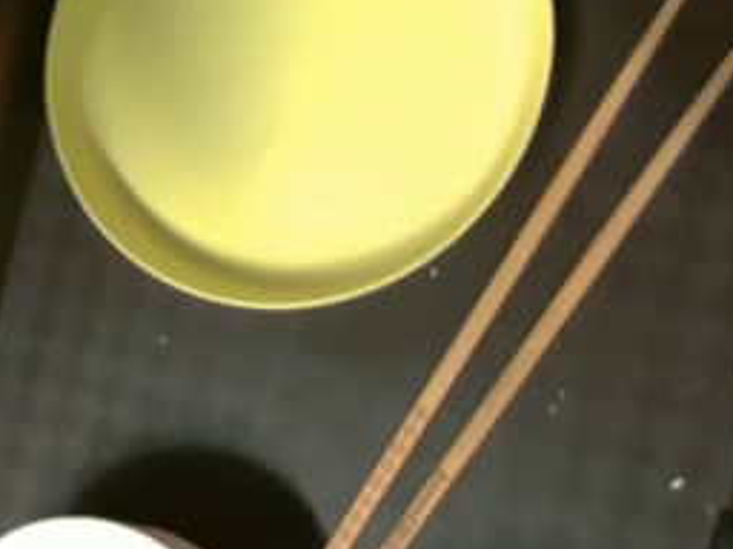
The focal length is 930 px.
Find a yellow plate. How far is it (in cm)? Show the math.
Position in the image: (302, 64)
Endpoints: (50, 54), (551, 54)
Size in pixels = 551 − 50 = 501 px
Actual size ≈ 18.5 cm
Distance = focal length × actual size / size in pixels = 930 × 18.5 / 501 = 34.3 cm
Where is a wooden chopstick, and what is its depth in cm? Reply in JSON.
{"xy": [594, 261], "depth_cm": 30.5}
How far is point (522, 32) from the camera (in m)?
0.317
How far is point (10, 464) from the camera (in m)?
0.364
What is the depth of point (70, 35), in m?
0.362
